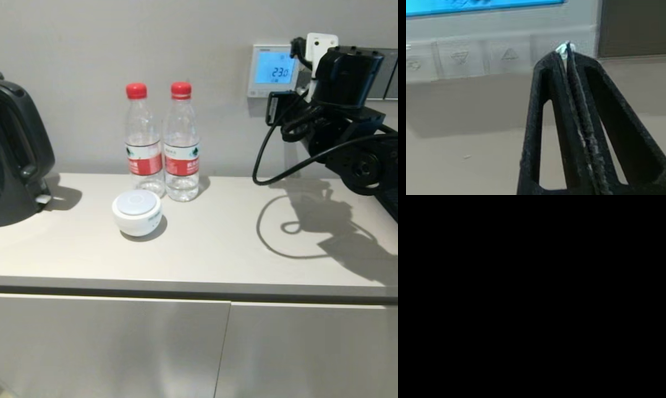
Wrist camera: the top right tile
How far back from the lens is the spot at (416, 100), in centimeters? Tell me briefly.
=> 16.1 cm from the camera.
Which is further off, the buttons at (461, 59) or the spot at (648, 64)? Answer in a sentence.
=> I'd go with the spot at (648, 64).
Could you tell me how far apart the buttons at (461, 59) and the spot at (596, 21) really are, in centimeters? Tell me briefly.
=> approx 4.5 cm
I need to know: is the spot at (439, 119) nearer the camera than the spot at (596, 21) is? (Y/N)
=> N.
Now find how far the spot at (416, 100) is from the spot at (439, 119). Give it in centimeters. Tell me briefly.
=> Estimated: 1.4 cm.
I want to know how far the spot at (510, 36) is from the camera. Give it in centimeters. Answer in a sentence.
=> It's 12.7 cm away.
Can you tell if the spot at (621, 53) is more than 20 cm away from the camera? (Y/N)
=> N.
